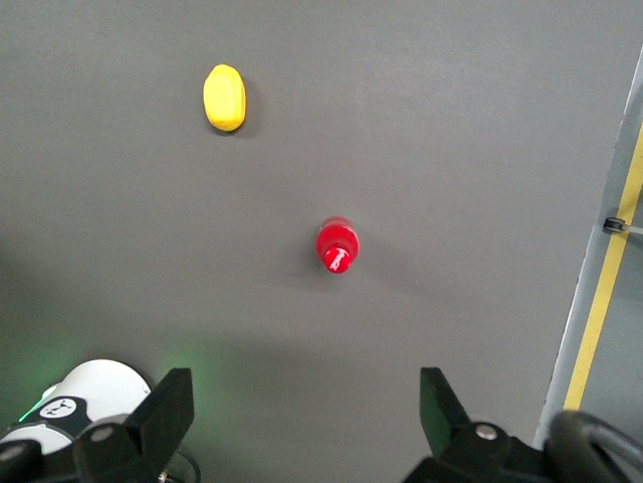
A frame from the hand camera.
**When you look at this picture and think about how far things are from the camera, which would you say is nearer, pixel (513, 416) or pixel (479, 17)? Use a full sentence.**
Between pixel (513, 416) and pixel (479, 17), the one closer to the camera is pixel (479, 17).

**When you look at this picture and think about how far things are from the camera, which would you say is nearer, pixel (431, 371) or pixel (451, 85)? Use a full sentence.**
Between pixel (431, 371) and pixel (451, 85), the one closer to the camera is pixel (431, 371).

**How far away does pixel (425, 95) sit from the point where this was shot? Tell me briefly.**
Pixel (425, 95) is at a depth of 53.2 centimeters.

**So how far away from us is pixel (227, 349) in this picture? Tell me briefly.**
The camera's distance to pixel (227, 349) comes out to 59.0 centimeters.

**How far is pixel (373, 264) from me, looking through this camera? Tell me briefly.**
The camera sees pixel (373, 264) at a depth of 56.9 centimeters.

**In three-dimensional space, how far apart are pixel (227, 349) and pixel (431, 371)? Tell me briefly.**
The Euclidean distance from pixel (227, 349) to pixel (431, 371) measures 50.7 centimeters.

